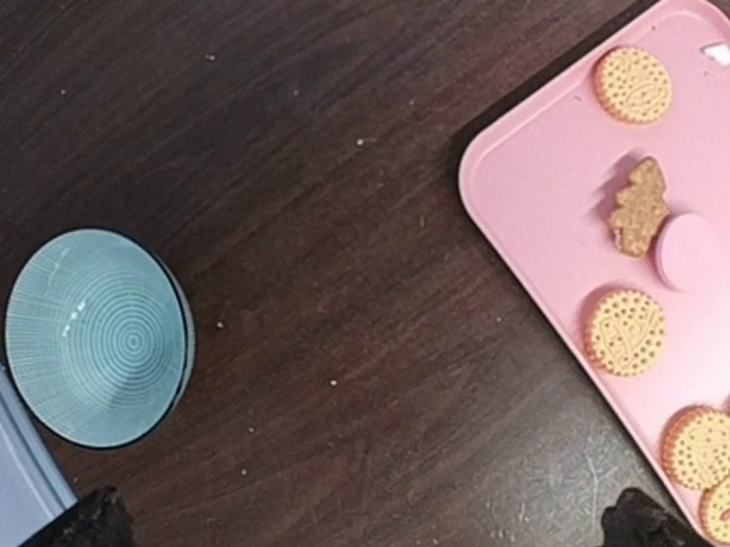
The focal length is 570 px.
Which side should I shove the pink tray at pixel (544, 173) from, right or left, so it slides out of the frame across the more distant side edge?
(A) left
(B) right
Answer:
B
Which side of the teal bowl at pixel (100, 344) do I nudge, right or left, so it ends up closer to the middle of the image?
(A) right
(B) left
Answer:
B
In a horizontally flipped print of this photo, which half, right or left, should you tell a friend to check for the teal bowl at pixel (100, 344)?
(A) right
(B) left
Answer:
A
